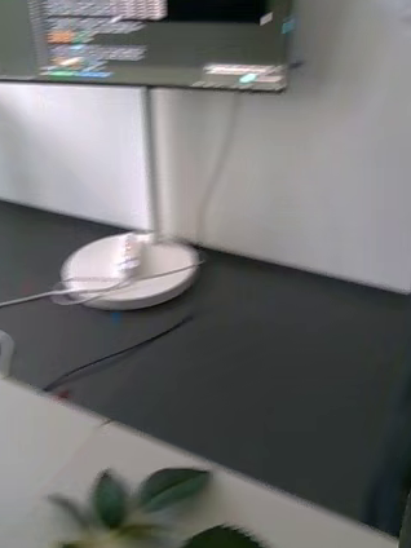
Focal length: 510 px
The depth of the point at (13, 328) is 183 centimeters.
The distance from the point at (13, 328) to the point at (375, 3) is 163 centimeters.
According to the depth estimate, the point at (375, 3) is 157 centimeters from the camera.
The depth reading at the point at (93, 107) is 218 centimeters.
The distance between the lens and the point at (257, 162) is 201 centimeters.
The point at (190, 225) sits 233 centimeters from the camera.
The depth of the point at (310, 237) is 211 centimeters.
